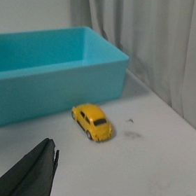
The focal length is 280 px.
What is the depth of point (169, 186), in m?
0.435
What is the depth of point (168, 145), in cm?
52.3
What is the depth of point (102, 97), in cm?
61.6
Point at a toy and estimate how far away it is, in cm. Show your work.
Pixel: (92, 121)
Opposite edges: (80, 105), (108, 139)
Apparent size = sqrt((108 - 80)^2 + (139 - 105)^2) = 44 px
Physical size ≈ 8.5 cm
Depth = focal length * physical size / apparent size = 280 * 8.5 / 44 = 54.1 cm
